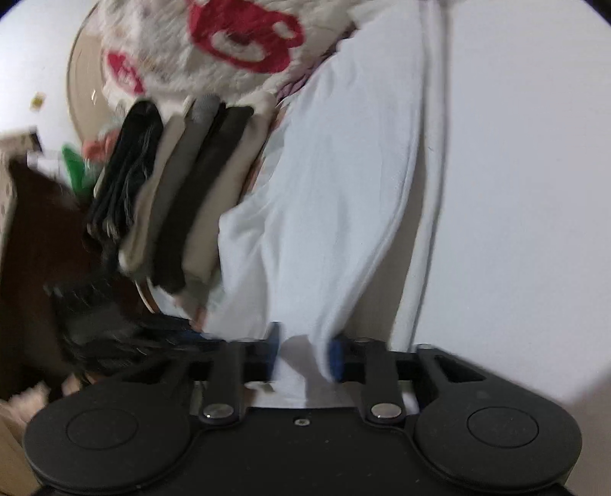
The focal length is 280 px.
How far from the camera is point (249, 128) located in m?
0.46

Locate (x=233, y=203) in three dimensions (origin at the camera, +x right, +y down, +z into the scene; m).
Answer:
(-0.114, -0.104, 0.460)

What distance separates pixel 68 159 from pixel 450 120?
1.13 metres

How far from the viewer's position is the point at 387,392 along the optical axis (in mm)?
66

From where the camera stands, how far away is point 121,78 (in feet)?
2.01

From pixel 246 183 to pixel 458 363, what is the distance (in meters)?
0.46

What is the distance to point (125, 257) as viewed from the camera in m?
0.35

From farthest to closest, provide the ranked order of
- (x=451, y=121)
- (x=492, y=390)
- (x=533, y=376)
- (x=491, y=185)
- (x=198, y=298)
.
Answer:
(x=198, y=298) > (x=451, y=121) > (x=491, y=185) > (x=533, y=376) > (x=492, y=390)

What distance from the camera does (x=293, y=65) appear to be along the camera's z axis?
43.2cm

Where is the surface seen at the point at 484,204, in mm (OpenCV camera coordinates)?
(100, -34, 132)

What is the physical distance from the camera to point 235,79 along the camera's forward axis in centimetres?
52.0

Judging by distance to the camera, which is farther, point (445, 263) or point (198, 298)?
point (198, 298)

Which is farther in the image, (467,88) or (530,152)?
(467,88)

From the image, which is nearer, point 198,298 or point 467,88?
point 467,88

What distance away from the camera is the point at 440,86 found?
0.546 feet

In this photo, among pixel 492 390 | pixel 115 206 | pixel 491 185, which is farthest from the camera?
pixel 115 206

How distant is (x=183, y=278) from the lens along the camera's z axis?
0.44m

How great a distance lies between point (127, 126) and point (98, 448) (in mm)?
463

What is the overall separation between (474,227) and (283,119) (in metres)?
0.42

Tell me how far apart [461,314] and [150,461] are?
0.480ft

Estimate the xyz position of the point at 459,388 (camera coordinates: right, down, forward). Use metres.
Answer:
(0.041, 0.032, 0.061)

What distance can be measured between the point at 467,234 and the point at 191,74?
68.0 centimetres

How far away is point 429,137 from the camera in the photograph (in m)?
0.17
